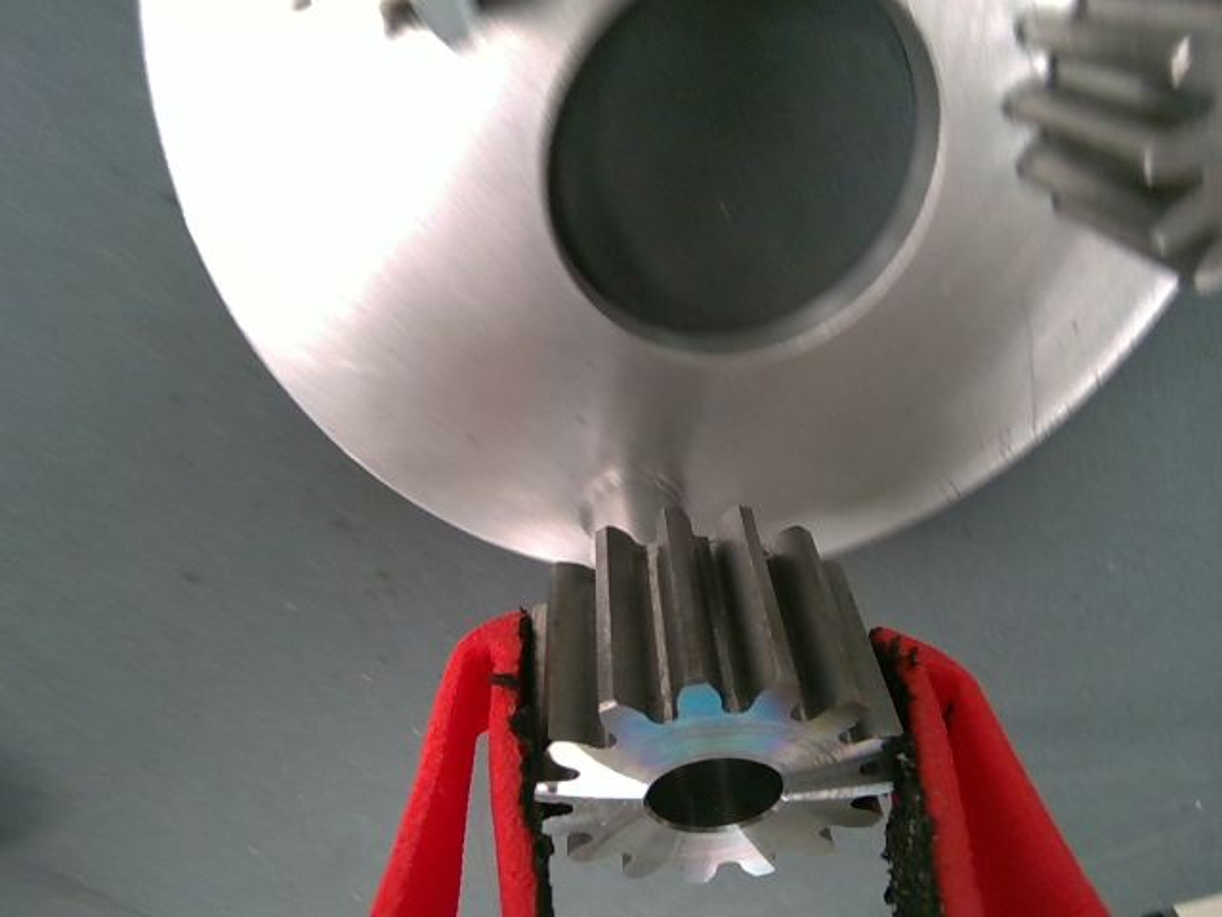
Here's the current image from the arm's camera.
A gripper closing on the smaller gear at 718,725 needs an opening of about 3.6 centimetres.
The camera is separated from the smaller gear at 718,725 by 7.3 centimetres.
